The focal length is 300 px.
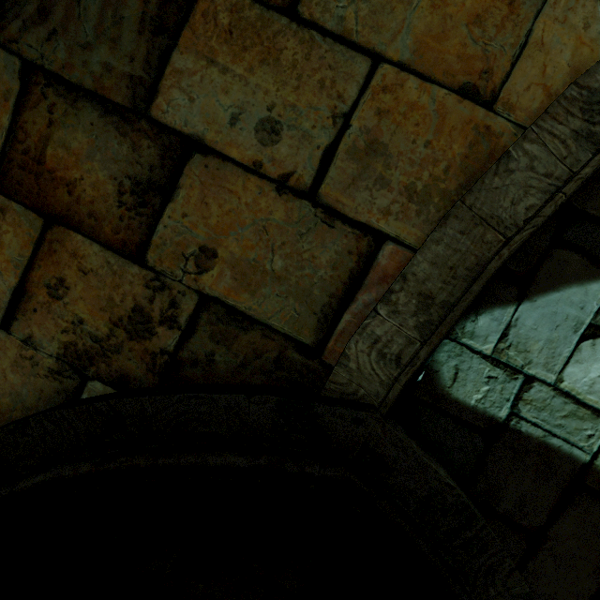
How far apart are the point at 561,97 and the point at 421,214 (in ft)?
2.49

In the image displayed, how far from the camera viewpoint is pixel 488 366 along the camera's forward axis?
60.6 inches

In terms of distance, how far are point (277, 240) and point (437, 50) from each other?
3.67 feet

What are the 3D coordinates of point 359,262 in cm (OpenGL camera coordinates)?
(29, 18, -146)

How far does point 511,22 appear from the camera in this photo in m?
1.33

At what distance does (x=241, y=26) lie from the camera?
1397 mm

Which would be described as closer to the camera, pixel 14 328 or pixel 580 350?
pixel 580 350

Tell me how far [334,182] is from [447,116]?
59 centimetres

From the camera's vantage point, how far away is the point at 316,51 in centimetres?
139

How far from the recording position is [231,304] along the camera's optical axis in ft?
4.98

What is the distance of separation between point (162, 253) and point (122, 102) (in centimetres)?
75

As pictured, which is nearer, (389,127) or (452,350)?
(389,127)

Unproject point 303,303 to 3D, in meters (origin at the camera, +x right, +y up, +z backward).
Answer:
(0.02, -0.02, -1.49)

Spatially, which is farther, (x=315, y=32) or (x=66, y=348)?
(x=66, y=348)

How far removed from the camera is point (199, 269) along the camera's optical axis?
59.5 inches

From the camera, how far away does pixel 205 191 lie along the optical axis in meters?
1.47

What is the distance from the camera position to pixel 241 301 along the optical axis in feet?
4.96

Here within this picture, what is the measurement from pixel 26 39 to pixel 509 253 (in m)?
2.53

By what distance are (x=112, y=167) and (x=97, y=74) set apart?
1.44 ft

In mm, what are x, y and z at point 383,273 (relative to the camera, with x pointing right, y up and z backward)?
(408, 130, -1457)

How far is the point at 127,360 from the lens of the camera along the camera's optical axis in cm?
158
